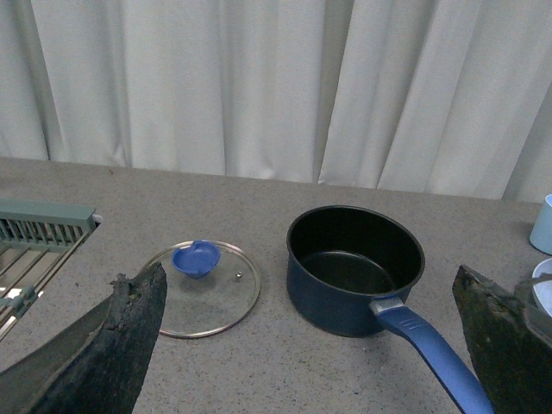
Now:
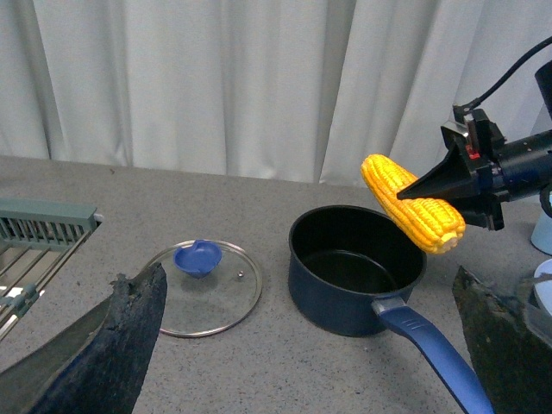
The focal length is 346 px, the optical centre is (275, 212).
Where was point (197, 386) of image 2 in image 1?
[195, 387]
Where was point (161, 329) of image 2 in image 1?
[160, 330]
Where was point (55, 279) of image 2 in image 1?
[54, 280]
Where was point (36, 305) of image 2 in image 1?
[35, 306]
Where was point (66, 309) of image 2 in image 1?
[65, 310]
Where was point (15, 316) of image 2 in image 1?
[13, 318]
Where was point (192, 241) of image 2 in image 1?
[191, 242]
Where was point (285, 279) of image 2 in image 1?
[283, 280]
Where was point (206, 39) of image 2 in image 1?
[204, 39]
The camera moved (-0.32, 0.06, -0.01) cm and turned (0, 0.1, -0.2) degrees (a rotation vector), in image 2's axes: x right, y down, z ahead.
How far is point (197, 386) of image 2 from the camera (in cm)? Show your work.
Match in image 1: (195, 387)
Lens distortion: small
With the camera's turn undone = (195, 387) rotated by (0, -0.1, 0.2) degrees = (194, 387)
Disparity in x = 194 − 197 = -3 px, too small to triangulate
Depth ≈ 35.4 cm
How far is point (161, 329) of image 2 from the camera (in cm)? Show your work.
Match in image 1: (160, 330)
Lens distortion: small
With the camera's turn undone = (160, 330) rotated by (0, -0.1, 0.2) degrees = (159, 330)
Disparity in x = 159 − 161 = -2 px, too small to triangulate
Depth ≈ 39.9 cm
